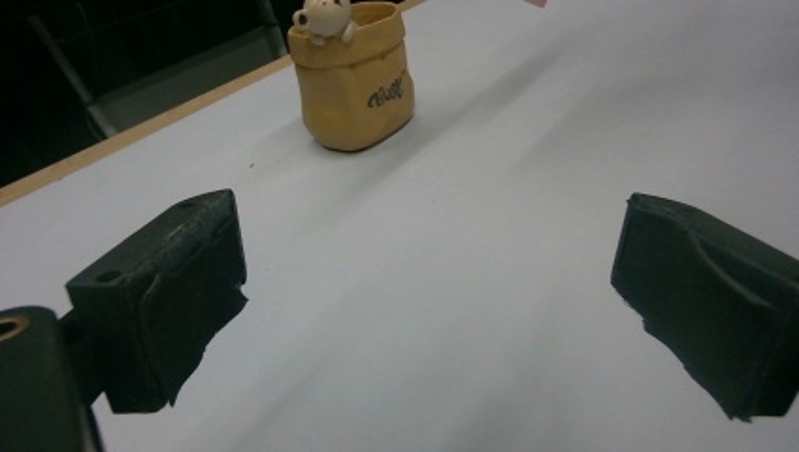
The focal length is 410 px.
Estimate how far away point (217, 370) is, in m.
0.174
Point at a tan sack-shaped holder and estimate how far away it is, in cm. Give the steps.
Pixel: (353, 76)
Endpoints: (301, 88), (406, 67)
Span in pixels = √((406 − 301)² + (88 − 67)²) = 107 px
Real span ≈ 7.3 cm
Depth = focal length × real span ÷ span in pixels = 410 × 7.3 ÷ 107 = 28.0 cm
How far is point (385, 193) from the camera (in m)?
0.250
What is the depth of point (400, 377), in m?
0.159
